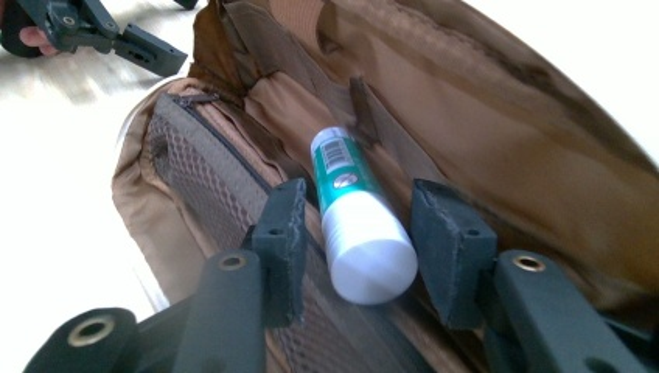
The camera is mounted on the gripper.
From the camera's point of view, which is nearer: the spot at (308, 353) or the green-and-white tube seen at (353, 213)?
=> green-and-white tube seen at (353, 213)
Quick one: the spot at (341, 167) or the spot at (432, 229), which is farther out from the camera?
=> spot at (341, 167)
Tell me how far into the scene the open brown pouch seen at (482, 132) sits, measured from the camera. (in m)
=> 0.088
